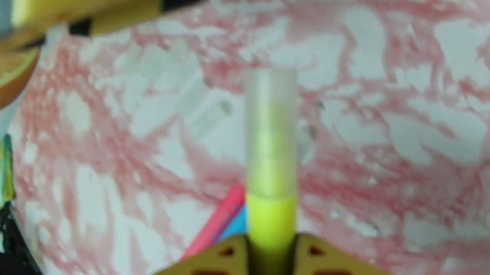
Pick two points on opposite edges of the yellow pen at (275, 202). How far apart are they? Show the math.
Actual span ≈ 1.4 cm
Edge pixels: (246, 202), (297, 202)
Apparent span = 297 - 246 = 51 px
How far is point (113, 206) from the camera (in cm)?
26.1
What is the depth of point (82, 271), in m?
0.240
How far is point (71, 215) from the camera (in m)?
0.272
